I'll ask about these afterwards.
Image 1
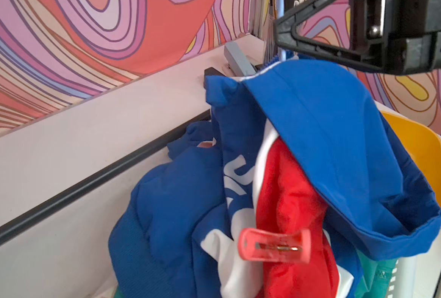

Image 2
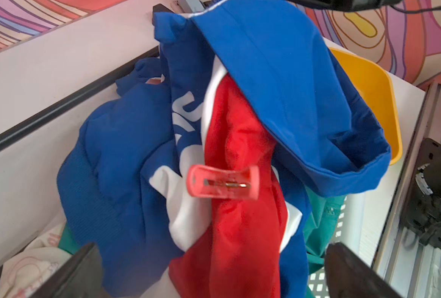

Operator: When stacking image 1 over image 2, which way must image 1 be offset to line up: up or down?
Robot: Up.
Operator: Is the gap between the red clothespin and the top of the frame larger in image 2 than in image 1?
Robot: No.
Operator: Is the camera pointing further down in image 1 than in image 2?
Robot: No.
